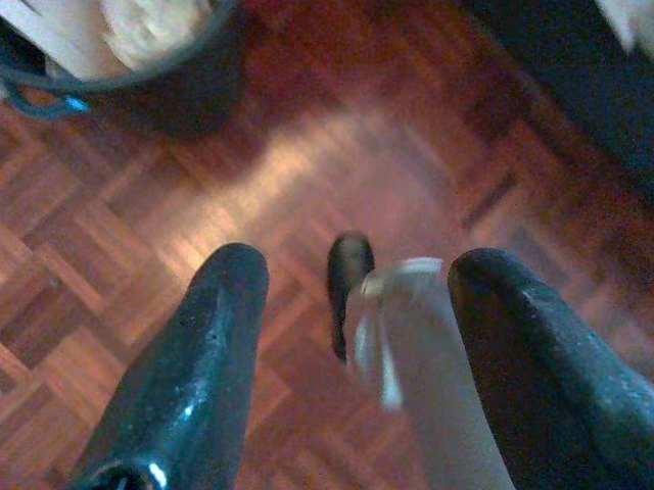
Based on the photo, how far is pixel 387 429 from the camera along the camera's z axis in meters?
0.639

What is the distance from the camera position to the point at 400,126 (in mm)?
644

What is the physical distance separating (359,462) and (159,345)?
0.663 metres

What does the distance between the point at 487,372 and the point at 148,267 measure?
2.050 ft

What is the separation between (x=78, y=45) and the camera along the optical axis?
41.1 cm

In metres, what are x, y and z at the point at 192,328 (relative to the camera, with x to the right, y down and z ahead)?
(-0.022, 0.013, 0.065)

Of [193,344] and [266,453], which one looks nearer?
[193,344]

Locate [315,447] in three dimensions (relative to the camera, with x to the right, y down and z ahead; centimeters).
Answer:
(-2.2, 31.5, 63.4)

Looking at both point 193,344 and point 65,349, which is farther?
point 65,349

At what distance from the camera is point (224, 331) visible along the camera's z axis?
0.216 feet

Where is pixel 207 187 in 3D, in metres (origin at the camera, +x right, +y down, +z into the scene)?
(-0.186, -0.087, 0.629)

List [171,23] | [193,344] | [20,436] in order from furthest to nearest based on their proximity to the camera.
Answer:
1. [20,436]
2. [171,23]
3. [193,344]

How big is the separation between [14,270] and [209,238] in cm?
29.9

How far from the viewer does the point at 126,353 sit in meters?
0.623

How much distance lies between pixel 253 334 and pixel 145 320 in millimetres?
613

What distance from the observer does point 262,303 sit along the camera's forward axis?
0.093 metres

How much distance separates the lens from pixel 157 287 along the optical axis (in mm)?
627

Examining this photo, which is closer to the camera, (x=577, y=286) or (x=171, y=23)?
(x=171, y=23)

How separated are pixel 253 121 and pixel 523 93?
1.412 feet

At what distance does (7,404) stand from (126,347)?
7.55 inches

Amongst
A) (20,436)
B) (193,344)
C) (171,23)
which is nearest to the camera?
(193,344)

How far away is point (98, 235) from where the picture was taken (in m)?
0.624

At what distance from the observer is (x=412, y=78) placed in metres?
0.645
